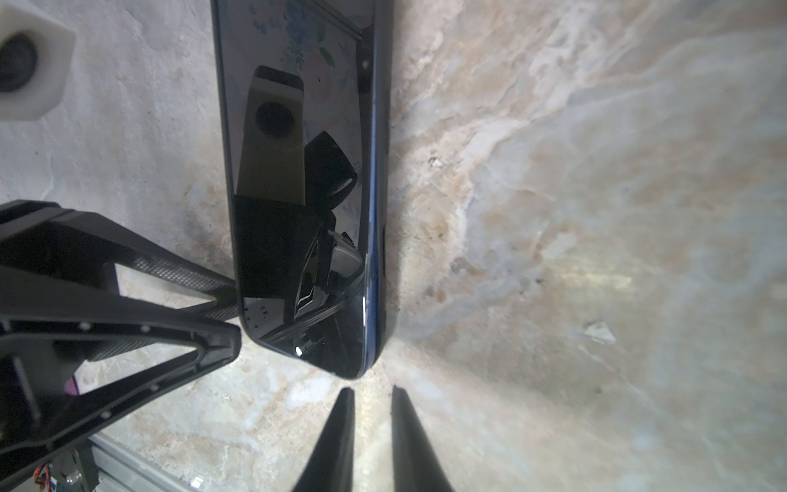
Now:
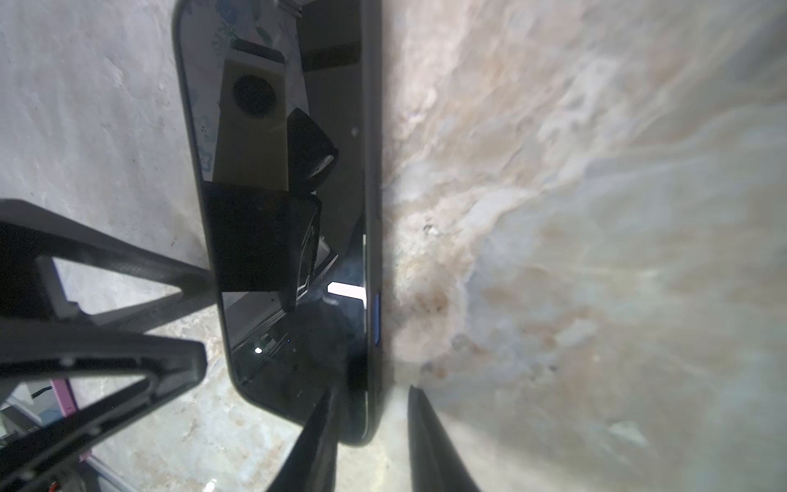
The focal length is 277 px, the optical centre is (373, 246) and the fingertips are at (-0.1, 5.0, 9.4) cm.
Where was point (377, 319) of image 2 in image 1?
[380, 260]
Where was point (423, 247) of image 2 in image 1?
[428, 178]
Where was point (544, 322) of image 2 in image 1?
[532, 239]
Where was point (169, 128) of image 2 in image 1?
[188, 79]
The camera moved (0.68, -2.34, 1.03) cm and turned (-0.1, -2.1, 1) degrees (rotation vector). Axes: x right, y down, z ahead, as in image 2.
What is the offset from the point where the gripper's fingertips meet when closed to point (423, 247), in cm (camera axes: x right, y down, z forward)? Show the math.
In image 1: (428, 178)
Lens distortion: small
Corrected for the turn = (428, 178) rotated by (0.1, 2.1, -1) degrees = (437, 176)
Disparity in y = 176 - 247 = -71 px
Pixels from centre = 176 - 246 = -70 px
Depth = (focal length * move down - pixels from centre * move ahead) / disparity = (277 * (-2.34) - (-70) * 1.03) / (-71) = (-648.18 - (-72.1)) / (-71) = -576.08 / (-71) = 8.1 cm
Right of the camera = (x - centre x) * depth / focal length = (423 - 373) * 8.1 / 277 = 1.5 cm
Down from the camera = (y - centre y) * depth / focal length = (247 - 246) * 8.1 / 277 = 0.0 cm
From the fingertips = (right, down, depth) - fingertips = (1.5, 0.0, 8.1) - (-0.1, 5.0, 9.4) = (1.6, -5.0, -1.3) cm
Would closing now pinch that exact spot? no
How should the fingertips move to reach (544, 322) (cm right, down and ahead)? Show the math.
In image 1: (532, 239)
Lens distortion: small
Corrected for the turn = (532, 239) rotated by (0.1, 2.1, -1) degrees = (546, 235)
Disparity in y = 235 - 322 = -87 px
Pixels from centre = 235 - 246 = -11 px
Depth = (focal length * move down - pixels from centre * move ahead) / disparity = (277 * (-2.34) - (-11) * 1.03) / (-87) = (-648.18 - (-11.33)) / (-87) = -636.85 / (-87) = 7.3 cm
Right of the camera = (x - centre x) * depth / focal length = (544 - 373) * 7.3 / 277 = 4.5 cm
Down from the camera = (y - centre y) * depth / focal length = (322 - 246) * 7.3 / 277 = 2.0 cm
From the fingertips = (right, down, depth) - fingertips = (4.5, 2.0, 7.3) - (-0.1, 5.0, 9.4) = (4.6, -3.0, -2.1) cm
Would closing now pinch that exact spot? no
